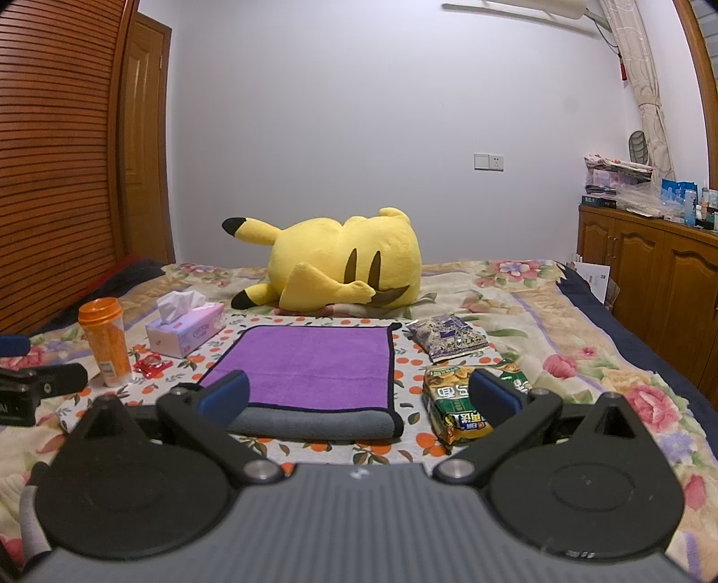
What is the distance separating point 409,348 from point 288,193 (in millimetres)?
1482

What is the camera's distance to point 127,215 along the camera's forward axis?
36.53 inches

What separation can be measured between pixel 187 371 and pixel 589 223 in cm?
194.3

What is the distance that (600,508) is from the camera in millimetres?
36

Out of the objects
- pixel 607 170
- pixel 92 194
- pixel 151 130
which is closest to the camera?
pixel 92 194

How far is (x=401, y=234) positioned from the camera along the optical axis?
2.514 feet

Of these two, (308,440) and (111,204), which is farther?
(111,204)

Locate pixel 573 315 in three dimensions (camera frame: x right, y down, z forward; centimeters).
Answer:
(53.3, 5.4, 71.2)

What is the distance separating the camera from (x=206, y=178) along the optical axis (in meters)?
1.818

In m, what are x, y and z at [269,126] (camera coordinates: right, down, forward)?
(-0.524, -0.961, 1.693)

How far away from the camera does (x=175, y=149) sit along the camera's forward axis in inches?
69.85

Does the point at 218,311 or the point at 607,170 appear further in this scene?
the point at 607,170

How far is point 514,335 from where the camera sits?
2.059 ft

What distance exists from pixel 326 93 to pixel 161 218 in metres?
1.263

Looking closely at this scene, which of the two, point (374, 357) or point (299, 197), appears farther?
point (299, 197)

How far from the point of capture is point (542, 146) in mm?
1553

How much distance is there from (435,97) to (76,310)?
6.111ft

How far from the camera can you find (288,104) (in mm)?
1646

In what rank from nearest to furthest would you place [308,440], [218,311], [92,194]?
1. [308,440]
2. [218,311]
3. [92,194]

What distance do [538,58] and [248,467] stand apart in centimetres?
222.7

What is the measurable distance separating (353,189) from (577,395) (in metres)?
1.574

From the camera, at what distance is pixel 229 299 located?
2.960ft

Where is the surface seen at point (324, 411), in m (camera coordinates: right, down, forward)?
(-0.046, 0.147, 0.395)
